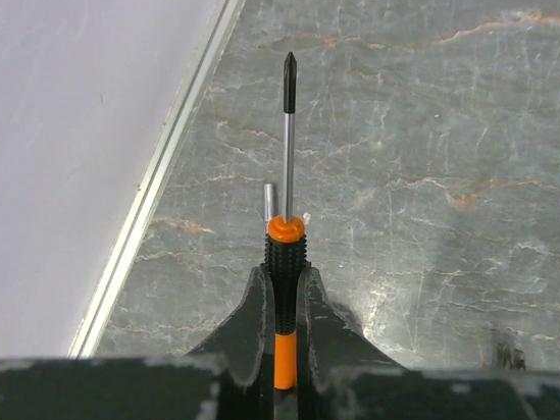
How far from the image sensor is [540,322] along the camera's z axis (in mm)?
298

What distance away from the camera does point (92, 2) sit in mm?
374

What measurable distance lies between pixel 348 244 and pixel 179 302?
0.170m

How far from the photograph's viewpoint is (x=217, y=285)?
1.310ft

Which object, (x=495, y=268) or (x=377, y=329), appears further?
(x=377, y=329)

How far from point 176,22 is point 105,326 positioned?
1.034ft

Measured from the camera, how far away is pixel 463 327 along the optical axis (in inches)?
12.46

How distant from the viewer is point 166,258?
0.425 metres

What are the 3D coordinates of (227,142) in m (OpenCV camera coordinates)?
(-0.048, -0.063, 0.417)

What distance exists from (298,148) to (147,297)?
0.203 meters

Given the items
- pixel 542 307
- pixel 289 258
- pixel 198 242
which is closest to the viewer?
pixel 289 258

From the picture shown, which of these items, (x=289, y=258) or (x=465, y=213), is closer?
(x=289, y=258)

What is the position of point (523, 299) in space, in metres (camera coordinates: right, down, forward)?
(0.173, 0.063, 0.304)

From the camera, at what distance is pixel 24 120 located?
363mm

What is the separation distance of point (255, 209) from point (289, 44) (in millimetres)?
154

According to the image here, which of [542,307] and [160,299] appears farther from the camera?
[160,299]

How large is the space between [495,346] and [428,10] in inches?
10.54

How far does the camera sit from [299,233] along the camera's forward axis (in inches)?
5.13

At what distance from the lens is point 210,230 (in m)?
0.410

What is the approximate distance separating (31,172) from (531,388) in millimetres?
425

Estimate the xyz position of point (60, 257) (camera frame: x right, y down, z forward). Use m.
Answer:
(-0.220, 0.048, 0.448)

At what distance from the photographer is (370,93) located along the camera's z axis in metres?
0.370

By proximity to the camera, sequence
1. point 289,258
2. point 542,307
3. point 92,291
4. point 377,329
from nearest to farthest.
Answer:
point 289,258 < point 542,307 < point 377,329 < point 92,291
